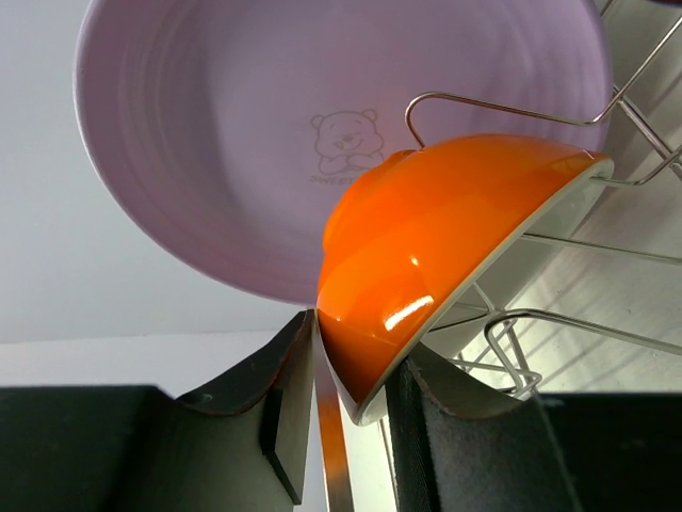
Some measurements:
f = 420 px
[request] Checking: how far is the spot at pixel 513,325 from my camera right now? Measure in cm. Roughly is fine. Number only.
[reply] 24
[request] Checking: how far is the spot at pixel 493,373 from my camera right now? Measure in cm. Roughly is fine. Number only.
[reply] 26
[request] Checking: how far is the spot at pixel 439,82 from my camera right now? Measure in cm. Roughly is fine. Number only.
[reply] 15
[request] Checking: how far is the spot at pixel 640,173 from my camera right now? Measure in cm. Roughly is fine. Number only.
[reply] 16
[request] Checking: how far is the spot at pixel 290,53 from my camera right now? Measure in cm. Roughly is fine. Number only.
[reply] 14
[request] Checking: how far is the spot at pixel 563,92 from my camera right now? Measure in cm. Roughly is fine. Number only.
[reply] 14
